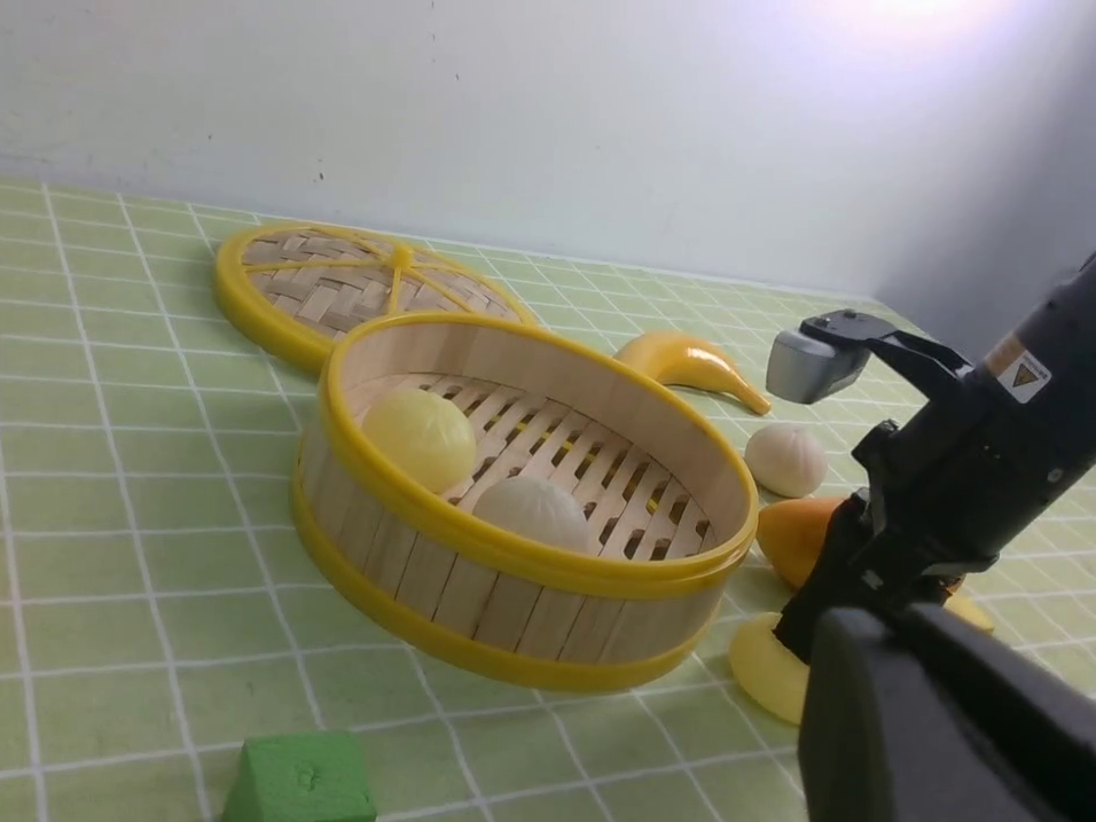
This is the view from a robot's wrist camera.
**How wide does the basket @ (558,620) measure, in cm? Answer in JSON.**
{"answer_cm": 19.4}

